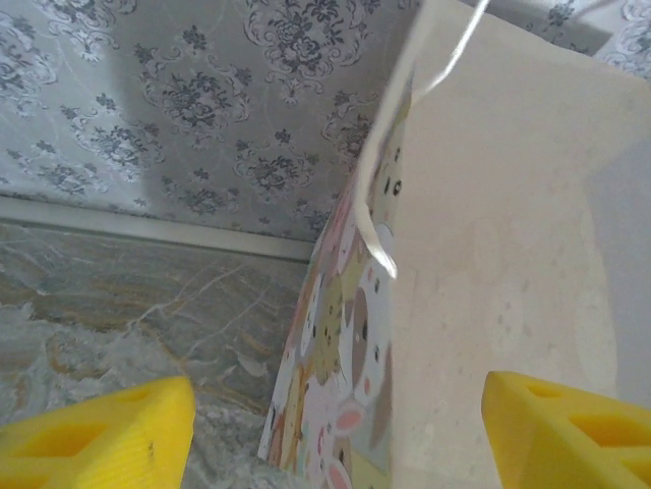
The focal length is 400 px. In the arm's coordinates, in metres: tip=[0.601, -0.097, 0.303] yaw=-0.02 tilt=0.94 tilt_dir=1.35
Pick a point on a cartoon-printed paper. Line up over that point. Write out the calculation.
Cartoon-printed paper: at (327, 433)
Where the gripper would land: (249, 432)
Error right in the picture ≈ 0.014 m
Error up in the picture ≈ -0.007 m
Picture right, in the arm's axes = (cos(yaw), sin(yaw)) = (cos(-0.02), sin(-0.02)) = (1.000, -0.020)
Picture up, in the arm's axes = (-sin(yaw), cos(yaw)) = (0.020, 1.000)
Move = error right × picture right + error up × picture up = 0.014 × (1.000, -0.020) + (-0.007) × (0.020, 1.000) = (0.014, -0.007) m
New position = tip + move = (0.601, -0.097) + (0.014, -0.007) = (0.615, -0.104) m
Distance to move = √(0.014² + (-0.007)²) = 0.016 m
Lined up to begin with (within 0.02 m)? 0.016 < 0.02, so yes
